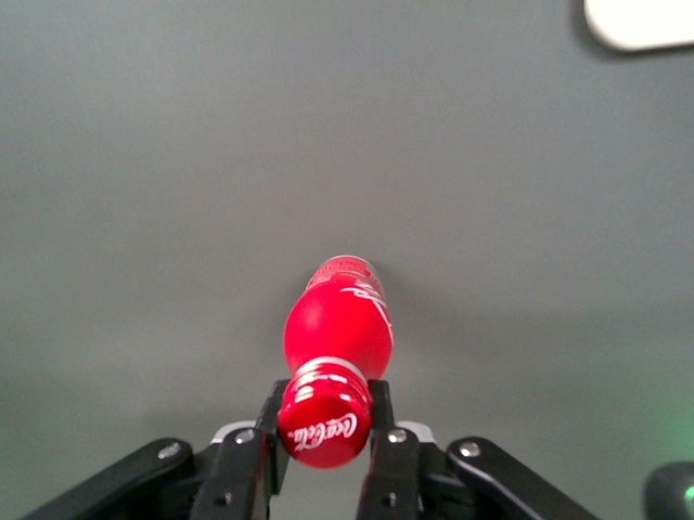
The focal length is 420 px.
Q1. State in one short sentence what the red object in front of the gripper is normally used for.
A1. It is normally used to hold a soft drink.

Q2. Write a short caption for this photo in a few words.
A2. Red Coca-Cola bottle between black gripper fingers

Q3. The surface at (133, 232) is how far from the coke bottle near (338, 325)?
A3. 8 inches.

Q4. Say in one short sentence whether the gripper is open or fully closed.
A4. The gripper is partly open, with its fingers on either side of the bottle.

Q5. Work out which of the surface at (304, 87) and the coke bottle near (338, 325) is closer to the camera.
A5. The coke bottle near (338, 325).

